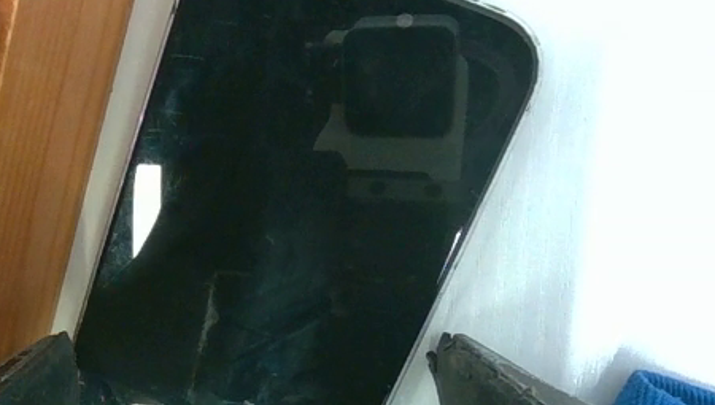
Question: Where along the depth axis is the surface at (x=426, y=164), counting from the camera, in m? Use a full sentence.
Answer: Relative to the camera, the surface at (x=426, y=164) sits at a depth of 0.143 m.

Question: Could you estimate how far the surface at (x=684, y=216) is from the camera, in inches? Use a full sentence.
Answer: The depth of the surface at (x=684, y=216) is 6.0 in.

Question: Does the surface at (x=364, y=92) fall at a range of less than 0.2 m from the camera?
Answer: Yes.

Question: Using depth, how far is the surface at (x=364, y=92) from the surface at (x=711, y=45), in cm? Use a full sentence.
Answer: From the surface at (x=364, y=92) to the surface at (x=711, y=45) it is 6.7 cm.

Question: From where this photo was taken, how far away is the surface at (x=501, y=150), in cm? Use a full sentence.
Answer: From where the picture was taken, the surface at (x=501, y=150) is about 14.3 cm away.

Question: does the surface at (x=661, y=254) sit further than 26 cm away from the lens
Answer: No.

